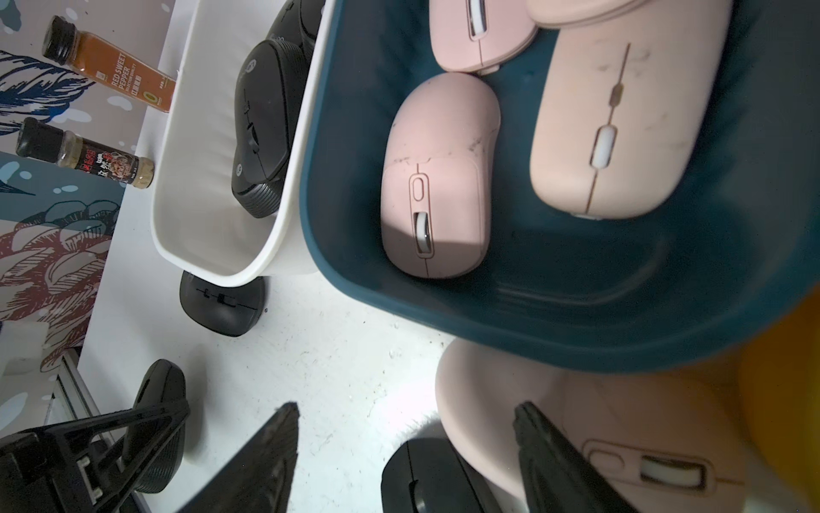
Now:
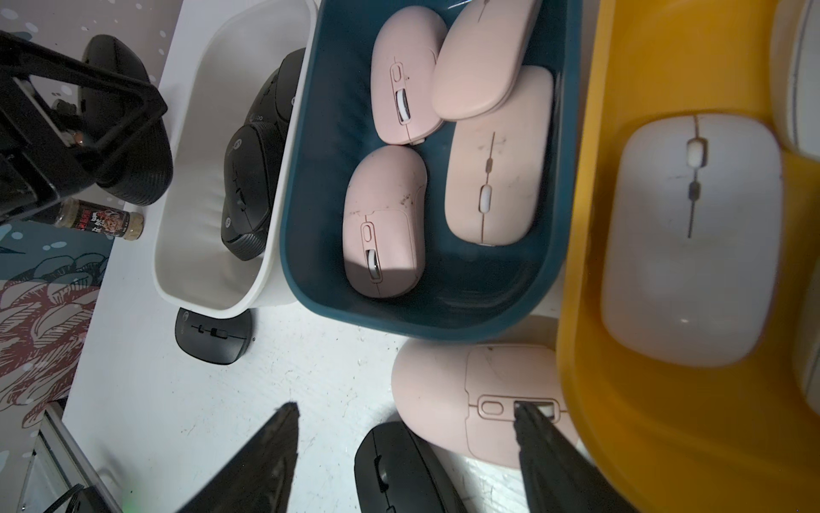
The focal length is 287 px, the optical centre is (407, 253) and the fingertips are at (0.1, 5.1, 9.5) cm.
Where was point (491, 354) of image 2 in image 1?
[603, 379]
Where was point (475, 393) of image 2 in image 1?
[579, 435]
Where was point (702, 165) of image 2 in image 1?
out of view
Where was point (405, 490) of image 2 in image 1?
out of view
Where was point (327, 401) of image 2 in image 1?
[349, 395]
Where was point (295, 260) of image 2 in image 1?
[318, 218]
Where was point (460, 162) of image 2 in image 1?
[565, 91]
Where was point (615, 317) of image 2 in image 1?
out of view
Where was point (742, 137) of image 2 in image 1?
out of view
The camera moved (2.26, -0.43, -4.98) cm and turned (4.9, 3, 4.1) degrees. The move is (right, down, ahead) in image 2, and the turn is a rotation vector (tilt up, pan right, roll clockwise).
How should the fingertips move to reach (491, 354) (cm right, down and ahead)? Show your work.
Match in image 1: (603, 379)
Lens distortion: small
Without the rotation = (603, 379) rotated by (-4.9, -3, -4.1) degrees = (598, 390)
Parallax in x = 598 - 491 = 107 px
Pixels from centre = 598 - 407 = 191 px
Depth = (focal length * move right - pixels from centre * move ahead) / parallax = (287 * 2.26 - 191 * (-4.98)) / 107 = (648.62 - (-951.18)) / 107 = 1599.8 / 107 = 15.0 cm
Right of the camera: about 4.4 cm
Down from the camera: about 4.9 cm
From the fingertips = (right, down, depth) - fingertips = (4.4, 4.9, 15.0) - (0.1, 5.1, 9.5) = (4.3, -0.2, 5.5) cm
Between the fingers? no
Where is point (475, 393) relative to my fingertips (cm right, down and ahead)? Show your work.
Match in image 1: (579, 435)
Lens distortion: small
Without the rotation = (579, 435) rotated by (-4.9, -3, -4.1) degrees = (582, 452)
Parallax in x = 582 - 475 = 107 px
Pixels from centre = 582 - 407 = 175 px
Depth = (focal length * move right - pixels from centre * move ahead) / parallax = (287 * 2.26 - 175 * (-4.98)) / 107 = (648.62 - (-871.5)) / 107 = 1520.12 / 107 = 14.2 cm
Right of the camera: about 3.4 cm
Down from the camera: about 6.5 cm
From the fingertips = (right, down, depth) - fingertips = (3.4, 6.5, 14.2) - (0.1, 5.1, 9.5) = (3.3, 1.4, 4.7) cm
Between the fingers? no
